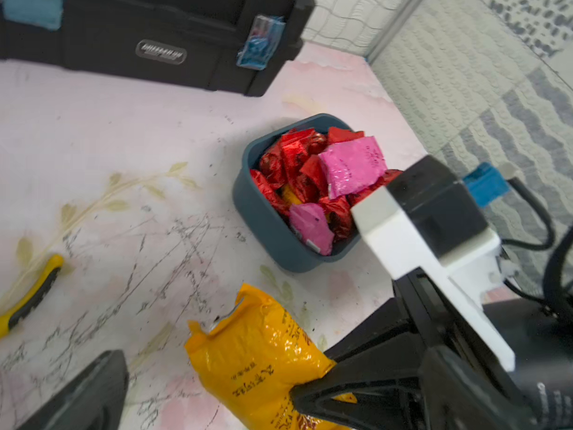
Pick the nearer of pixel 378,410 and pixel 212,37.
Answer:
pixel 378,410
Measured from the camera, is pixel 336,265 farther than pixel 24,34? Answer yes or no.
Answer:
Yes.
What's the range from the camera to pixel 194,296, in m?
Answer:
0.321
Pixel 554,166 is how far from the camera, in m?
Answer:
0.655
distance camera pixel 81,3
Give it in m.
Answer:
0.293
